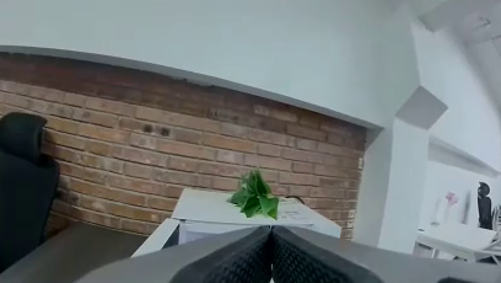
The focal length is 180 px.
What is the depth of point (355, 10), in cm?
91.1
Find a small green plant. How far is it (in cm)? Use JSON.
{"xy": [256, 193], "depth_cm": 48.5}
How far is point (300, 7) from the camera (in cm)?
77.4
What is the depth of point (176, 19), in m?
0.58
